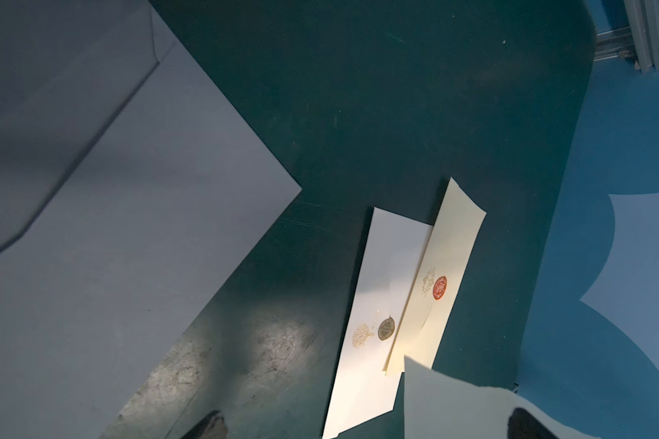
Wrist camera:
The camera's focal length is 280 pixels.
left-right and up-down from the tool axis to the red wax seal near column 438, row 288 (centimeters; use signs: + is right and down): [9, 11]
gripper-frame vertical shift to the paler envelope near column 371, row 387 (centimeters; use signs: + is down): 18
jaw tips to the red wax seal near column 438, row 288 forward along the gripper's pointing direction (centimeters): 24
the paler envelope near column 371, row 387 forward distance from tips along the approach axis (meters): 0.15
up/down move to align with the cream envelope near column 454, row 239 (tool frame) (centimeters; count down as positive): 6
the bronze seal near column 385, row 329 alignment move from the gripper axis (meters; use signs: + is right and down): [0.02, 0.12]
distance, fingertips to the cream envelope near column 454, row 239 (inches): 11
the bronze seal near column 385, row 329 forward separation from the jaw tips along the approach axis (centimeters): 17
